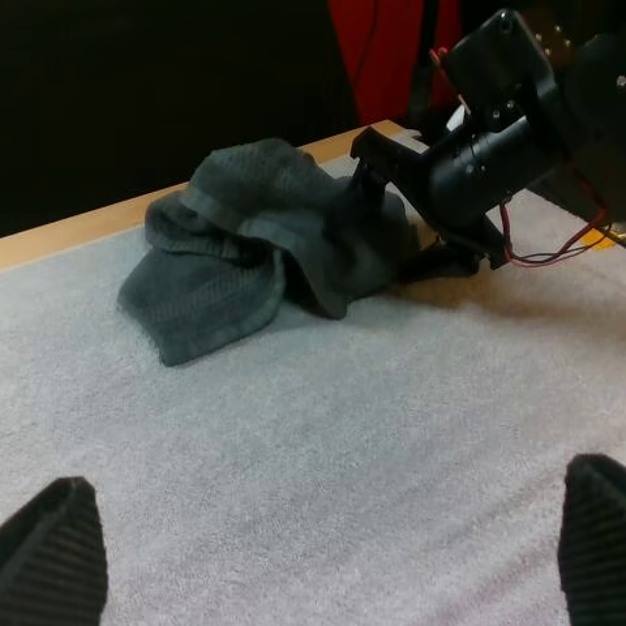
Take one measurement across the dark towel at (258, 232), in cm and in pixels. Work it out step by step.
Real size ≈ 13.8 cm
Opposite edges: (234, 147), (279, 305)
Size in the image = √((279 - 234)² + (305 - 147)²) = 164 px
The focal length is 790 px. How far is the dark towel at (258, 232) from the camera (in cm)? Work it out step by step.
Distance from the camera = focal length × real size / size in the image = 790 × 13.8 / 164 = 66.5 cm
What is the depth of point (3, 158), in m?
0.992
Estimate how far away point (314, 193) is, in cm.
67.6
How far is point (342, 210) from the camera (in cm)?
67.4
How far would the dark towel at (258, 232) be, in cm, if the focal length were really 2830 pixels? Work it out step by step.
Distance from the camera = focal length × real size / size in the image = 2830 × 13.8 / 164 = 238.1 cm
